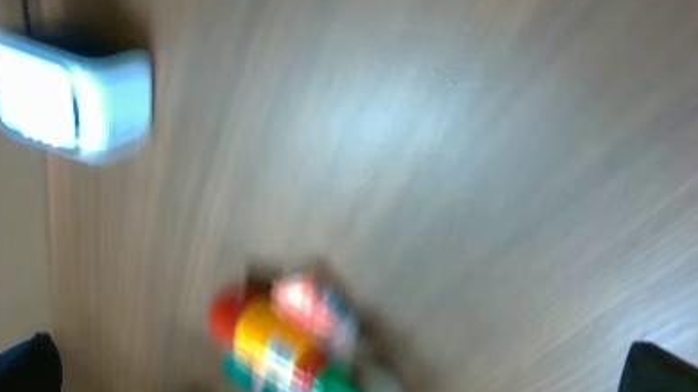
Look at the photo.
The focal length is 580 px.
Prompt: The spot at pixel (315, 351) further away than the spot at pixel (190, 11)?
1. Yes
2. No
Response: 1.

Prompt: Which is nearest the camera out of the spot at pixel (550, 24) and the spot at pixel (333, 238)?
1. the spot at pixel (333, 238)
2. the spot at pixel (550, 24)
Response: 2.

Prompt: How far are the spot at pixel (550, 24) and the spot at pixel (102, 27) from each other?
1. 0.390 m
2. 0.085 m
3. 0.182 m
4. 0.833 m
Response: 1.

